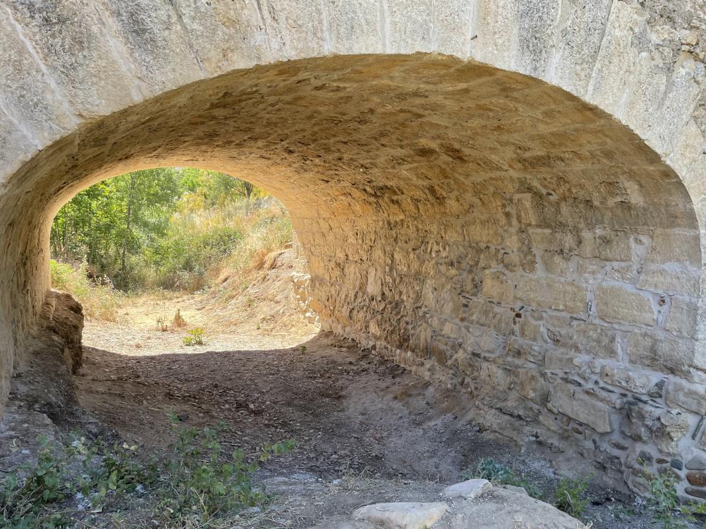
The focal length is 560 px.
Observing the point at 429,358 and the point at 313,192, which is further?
the point at 313,192

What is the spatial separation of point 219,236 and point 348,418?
1168 centimetres

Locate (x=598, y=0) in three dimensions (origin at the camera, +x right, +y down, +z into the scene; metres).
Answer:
(1.19, -1.28, 2.71)

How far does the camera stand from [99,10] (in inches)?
80.8

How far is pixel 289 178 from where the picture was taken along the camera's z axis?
6645mm

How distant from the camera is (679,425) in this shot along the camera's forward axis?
3.07 m

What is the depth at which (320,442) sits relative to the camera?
4670 millimetres

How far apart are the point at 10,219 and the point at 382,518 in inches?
93.6

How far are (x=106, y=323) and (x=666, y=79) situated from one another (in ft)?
29.7

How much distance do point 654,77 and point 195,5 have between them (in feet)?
7.50

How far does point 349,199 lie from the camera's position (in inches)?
252

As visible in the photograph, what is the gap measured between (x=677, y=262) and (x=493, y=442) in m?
1.89

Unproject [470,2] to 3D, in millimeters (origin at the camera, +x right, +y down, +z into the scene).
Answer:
(528, -1182, 2531)

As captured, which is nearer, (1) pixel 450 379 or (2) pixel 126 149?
(2) pixel 126 149

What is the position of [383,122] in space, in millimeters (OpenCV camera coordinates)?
(206, -959, 3790)

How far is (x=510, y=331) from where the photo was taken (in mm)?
4305

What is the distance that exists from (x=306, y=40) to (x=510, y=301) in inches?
107

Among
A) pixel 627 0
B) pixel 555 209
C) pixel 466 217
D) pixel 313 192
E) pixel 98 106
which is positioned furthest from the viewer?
pixel 313 192

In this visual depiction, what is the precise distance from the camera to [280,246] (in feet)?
41.3

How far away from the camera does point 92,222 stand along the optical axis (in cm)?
1512

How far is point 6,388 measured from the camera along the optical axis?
2985 mm

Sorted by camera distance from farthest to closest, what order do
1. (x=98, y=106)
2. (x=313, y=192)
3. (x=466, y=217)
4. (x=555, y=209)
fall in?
(x=313, y=192)
(x=466, y=217)
(x=555, y=209)
(x=98, y=106)
